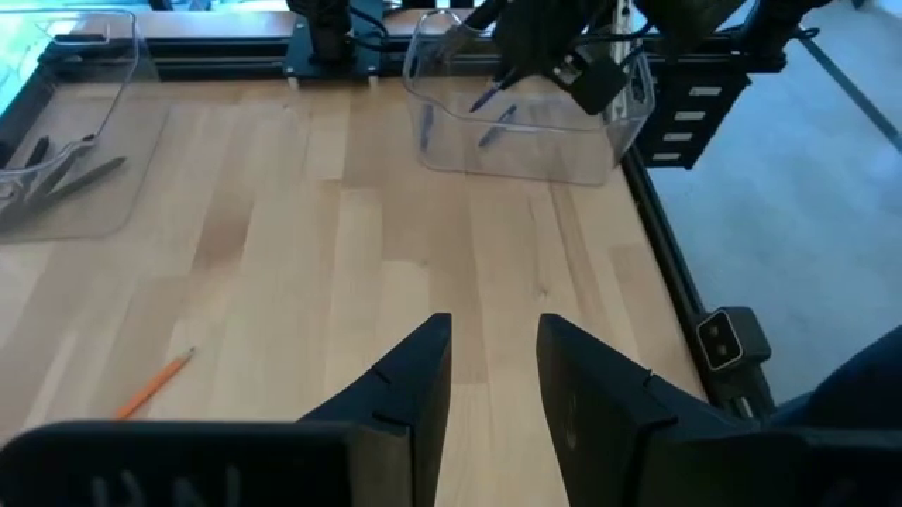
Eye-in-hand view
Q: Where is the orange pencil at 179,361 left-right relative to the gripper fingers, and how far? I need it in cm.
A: Estimate: 25.5 centimetres left.
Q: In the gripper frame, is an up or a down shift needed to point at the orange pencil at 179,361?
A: The gripper should go down.
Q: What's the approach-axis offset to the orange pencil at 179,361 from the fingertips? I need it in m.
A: About 0.248 metres along the axis.
